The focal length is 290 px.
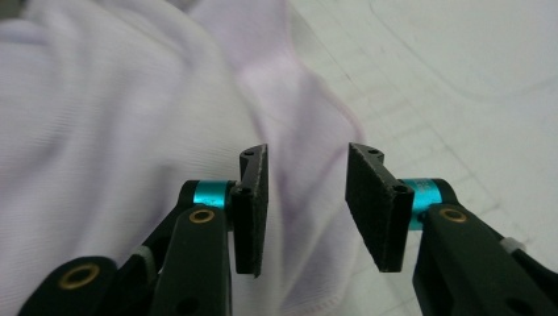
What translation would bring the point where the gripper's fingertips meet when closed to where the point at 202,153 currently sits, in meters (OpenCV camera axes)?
(-0.049, -0.009, 0.037)

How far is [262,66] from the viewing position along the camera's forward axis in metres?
0.201

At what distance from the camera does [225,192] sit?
7.9 cm

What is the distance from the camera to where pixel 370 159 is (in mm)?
91

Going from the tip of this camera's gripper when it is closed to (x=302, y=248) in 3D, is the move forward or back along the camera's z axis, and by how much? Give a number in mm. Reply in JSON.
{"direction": "forward", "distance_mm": 24}

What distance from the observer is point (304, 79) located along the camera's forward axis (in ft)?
0.646

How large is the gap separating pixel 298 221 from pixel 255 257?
7.5cm

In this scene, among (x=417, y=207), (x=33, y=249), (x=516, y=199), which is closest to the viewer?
(x=417, y=207)

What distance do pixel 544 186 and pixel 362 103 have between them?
0.371ft

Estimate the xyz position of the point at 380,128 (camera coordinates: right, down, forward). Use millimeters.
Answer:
(67, -19, 186)

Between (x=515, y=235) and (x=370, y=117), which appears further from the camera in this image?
(x=370, y=117)

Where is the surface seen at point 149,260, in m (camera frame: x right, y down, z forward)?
(-0.028, 0.022, 0.061)

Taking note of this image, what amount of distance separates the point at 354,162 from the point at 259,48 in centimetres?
13.3

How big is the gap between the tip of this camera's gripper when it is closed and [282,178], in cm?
5.8

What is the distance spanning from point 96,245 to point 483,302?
148 millimetres

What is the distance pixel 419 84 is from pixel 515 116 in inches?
2.47

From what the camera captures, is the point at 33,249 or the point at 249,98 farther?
the point at 249,98

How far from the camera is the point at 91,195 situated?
149mm

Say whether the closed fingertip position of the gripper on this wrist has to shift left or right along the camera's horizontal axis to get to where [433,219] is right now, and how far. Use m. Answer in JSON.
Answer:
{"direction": "right", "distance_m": 0.028}

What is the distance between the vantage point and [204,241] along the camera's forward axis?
61 mm

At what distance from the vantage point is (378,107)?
19.6 centimetres

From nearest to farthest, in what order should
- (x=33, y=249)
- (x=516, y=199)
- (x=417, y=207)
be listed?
(x=417, y=207)
(x=33, y=249)
(x=516, y=199)

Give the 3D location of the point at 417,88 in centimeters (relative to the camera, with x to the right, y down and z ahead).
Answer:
(9.9, -4.9, 20.2)

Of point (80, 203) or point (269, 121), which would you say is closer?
point (80, 203)

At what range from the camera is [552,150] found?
0.565ft

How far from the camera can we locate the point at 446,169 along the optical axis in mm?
169

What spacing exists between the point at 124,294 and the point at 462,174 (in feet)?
0.586
